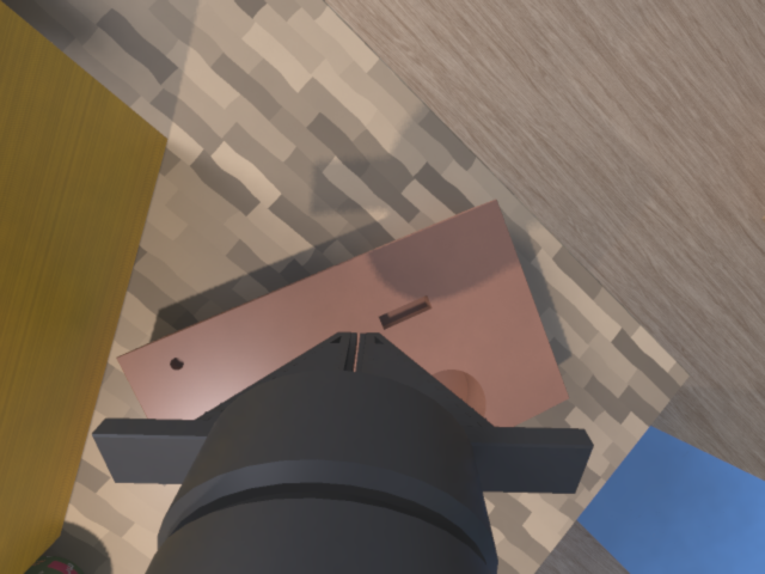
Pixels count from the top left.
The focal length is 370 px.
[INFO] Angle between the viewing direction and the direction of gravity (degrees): 10
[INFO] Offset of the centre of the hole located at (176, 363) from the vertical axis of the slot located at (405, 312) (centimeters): 12.2
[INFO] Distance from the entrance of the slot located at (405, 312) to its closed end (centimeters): 1.0
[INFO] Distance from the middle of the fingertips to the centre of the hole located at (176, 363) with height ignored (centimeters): 9.0
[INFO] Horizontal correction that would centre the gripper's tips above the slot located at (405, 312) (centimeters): 3.2
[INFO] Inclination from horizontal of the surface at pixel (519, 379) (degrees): 0
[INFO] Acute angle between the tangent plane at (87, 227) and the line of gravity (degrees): 0
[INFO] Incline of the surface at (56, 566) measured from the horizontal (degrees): 72
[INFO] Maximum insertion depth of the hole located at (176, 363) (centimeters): 0.6
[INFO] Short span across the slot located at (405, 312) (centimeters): 0.8
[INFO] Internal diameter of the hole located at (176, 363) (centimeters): 0.7
